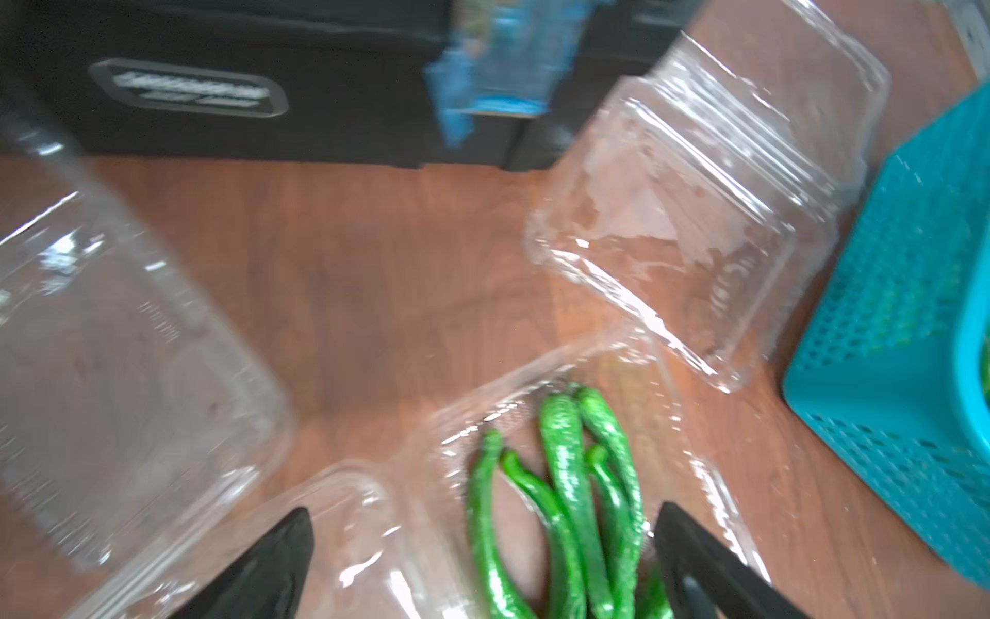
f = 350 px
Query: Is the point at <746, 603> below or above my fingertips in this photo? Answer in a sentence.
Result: In the photo, the point at <746, 603> is below the fingertips.
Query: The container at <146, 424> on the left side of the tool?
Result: Yes.
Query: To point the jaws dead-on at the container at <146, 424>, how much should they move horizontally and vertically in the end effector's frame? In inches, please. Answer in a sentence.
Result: The alignment correction needed for the container at <146, 424> in the end effector's frame is 6 inches left and 1 inch down.
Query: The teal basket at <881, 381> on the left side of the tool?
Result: No.
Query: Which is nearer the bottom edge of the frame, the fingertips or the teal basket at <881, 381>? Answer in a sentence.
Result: The fingertips are nearer the bottom of the frame than the teal basket at <881, 381>.
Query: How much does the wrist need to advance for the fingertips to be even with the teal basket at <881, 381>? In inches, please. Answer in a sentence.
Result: To be level with the teal basket at <881, 381>, the gripper must still advance 3 inches.
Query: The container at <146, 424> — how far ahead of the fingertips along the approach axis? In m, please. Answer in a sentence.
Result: The remaining forward travel before the fingers are even with the container at <146, 424> is 0.06 metres.
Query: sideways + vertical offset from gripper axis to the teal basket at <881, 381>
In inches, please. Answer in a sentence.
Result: To line the gripper up with the teal basket at <881, 381> in its own frame, it should move 8 inches right and 1 inch down.
